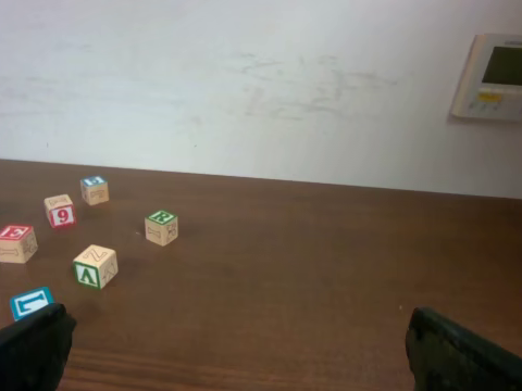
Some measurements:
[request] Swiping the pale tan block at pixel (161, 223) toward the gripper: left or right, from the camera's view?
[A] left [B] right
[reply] [B]
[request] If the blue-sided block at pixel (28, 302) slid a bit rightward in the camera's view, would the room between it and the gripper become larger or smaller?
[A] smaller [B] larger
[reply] [A]
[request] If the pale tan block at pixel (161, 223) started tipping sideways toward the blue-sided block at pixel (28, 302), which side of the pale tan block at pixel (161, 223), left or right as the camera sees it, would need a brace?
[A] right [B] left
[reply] [B]
